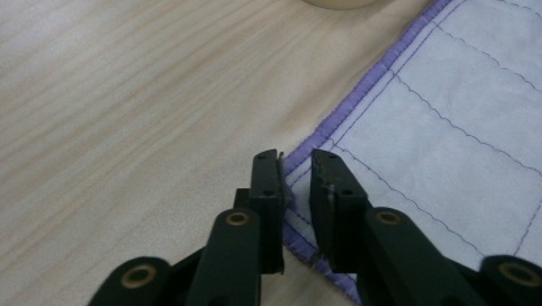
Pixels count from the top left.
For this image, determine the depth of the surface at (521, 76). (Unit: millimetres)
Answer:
It's roughly 140 millimetres from the lens.
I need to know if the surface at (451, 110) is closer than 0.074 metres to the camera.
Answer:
No
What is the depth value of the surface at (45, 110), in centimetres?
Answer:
Approximately 12.3 centimetres.
